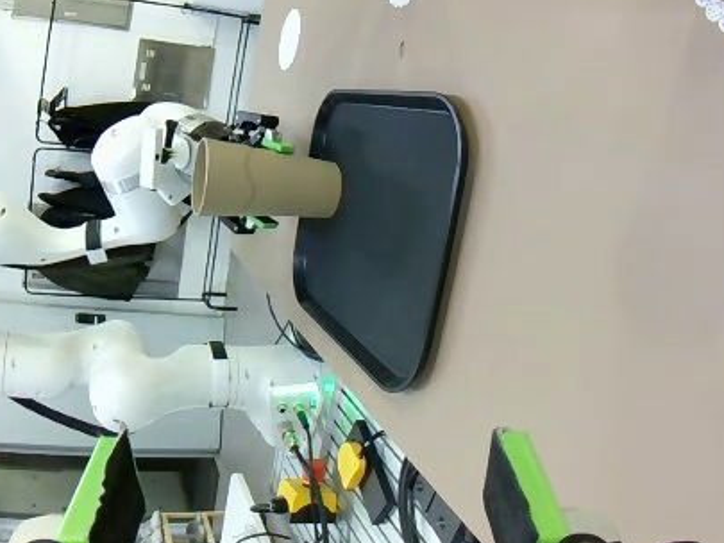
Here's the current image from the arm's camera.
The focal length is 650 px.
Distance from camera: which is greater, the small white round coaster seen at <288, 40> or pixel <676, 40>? The small white round coaster seen at <288, 40>
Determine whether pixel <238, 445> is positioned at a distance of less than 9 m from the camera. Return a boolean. True
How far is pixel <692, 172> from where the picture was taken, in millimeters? Approx. 309 mm
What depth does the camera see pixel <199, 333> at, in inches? Approx. 179.5 in
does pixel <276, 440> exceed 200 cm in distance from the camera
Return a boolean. False
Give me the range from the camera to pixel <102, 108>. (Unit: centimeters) Approx. 370.1 cm
